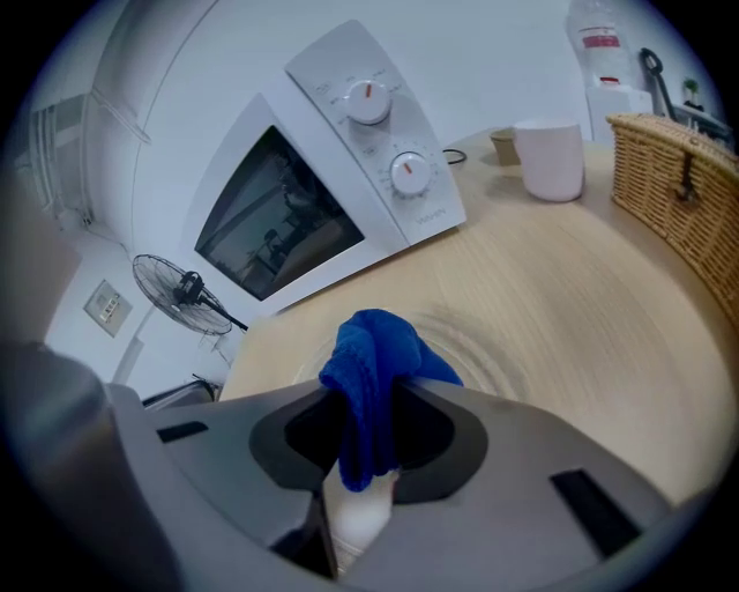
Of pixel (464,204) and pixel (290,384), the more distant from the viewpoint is pixel (464,204).
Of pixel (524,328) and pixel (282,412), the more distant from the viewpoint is pixel (524,328).
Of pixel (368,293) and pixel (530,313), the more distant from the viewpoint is pixel (368,293).
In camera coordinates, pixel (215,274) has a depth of 0.27 m.
